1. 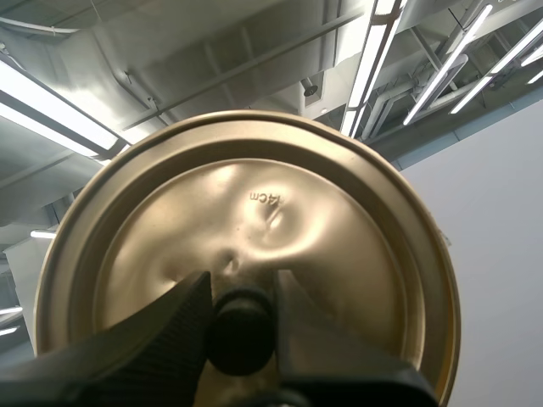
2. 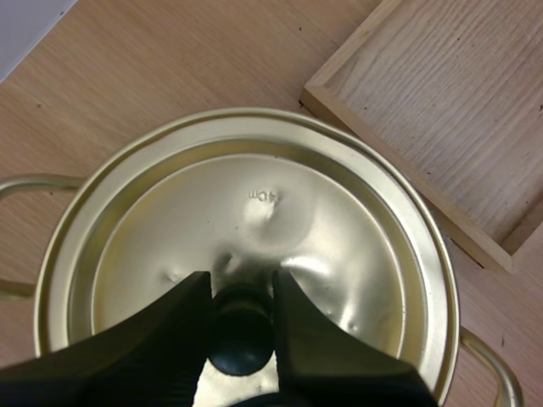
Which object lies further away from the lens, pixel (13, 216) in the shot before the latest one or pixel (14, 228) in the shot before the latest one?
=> I'd go with pixel (14, 228) in the shot before the latest one.
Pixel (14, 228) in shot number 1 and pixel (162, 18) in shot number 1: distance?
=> Roughly 218 cm in a straight line.
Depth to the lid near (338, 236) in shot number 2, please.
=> About 14 cm.
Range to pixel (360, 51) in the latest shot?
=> Approximately 20 cm.
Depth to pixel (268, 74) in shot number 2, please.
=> 21 cm or so.
